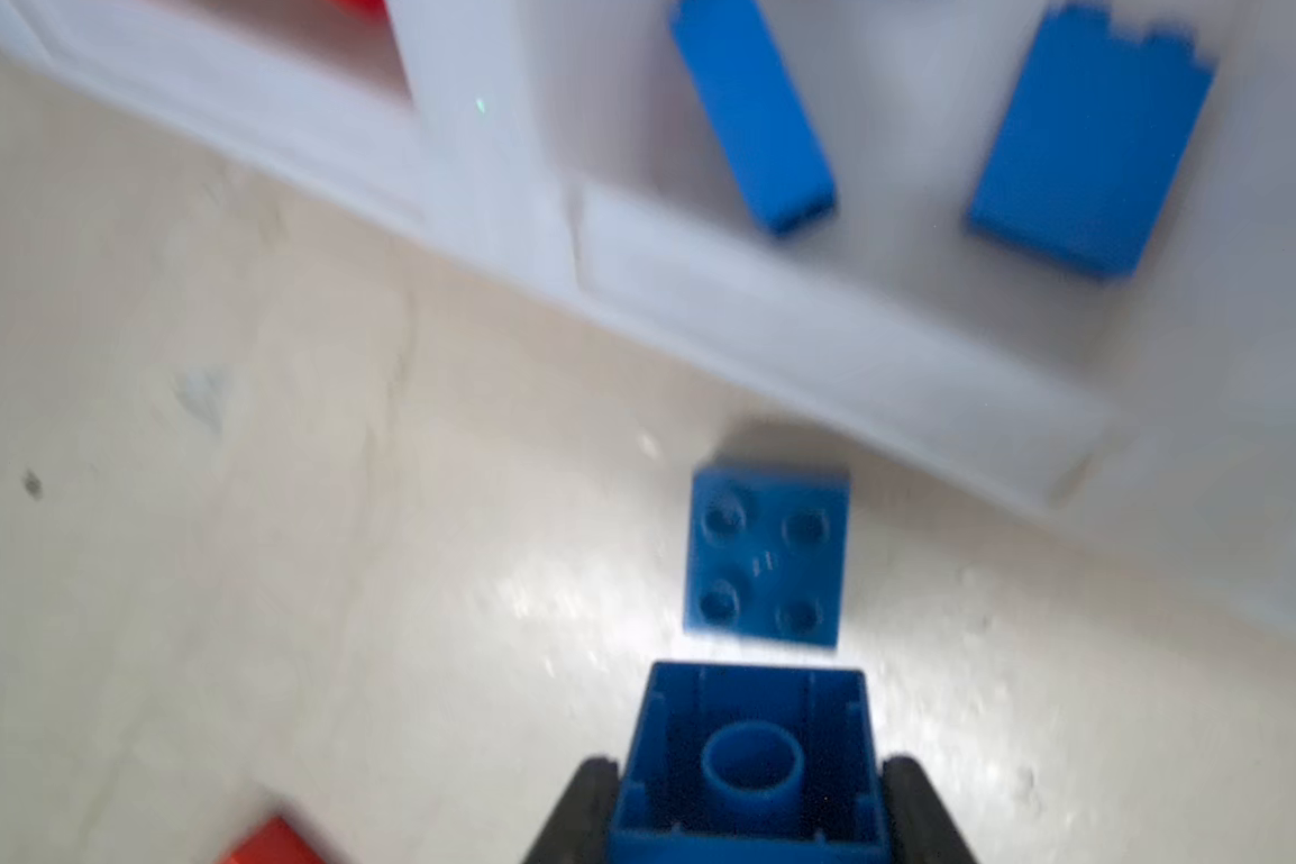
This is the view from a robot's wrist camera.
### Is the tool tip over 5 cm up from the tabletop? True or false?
True

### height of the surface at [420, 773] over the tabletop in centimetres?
It's 0.0 cm up.

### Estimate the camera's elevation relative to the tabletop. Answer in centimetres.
The camera is at 16.8 cm.

